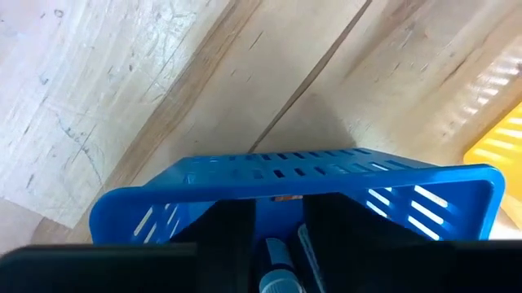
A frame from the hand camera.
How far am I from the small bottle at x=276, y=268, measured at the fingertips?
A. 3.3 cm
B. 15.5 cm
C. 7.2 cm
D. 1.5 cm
A
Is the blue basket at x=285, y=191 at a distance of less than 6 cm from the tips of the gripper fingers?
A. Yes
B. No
A
